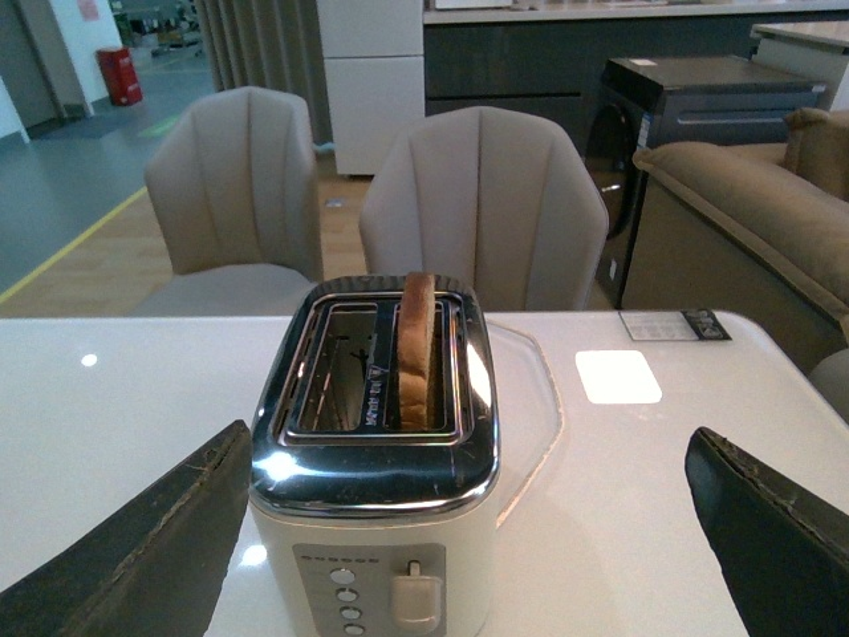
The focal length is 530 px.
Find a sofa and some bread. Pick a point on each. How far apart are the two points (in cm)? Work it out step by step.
Sofa: at (743, 214), depth ≈ 124.9 cm
Bread: at (421, 348), depth ≈ 33.6 cm
Offset in the image plane ≈ 81.1 cm
Depth offset = 124.9 - 33.6 = 91.3 cm
Total distance = √(offset in the image plane² + depth offset²) = √(81.1² + 91.3²) = 122.1 cm
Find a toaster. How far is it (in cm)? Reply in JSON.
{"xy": [378, 493], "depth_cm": 27.6}
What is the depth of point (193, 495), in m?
0.08
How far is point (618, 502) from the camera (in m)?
0.50
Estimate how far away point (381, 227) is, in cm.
103.5
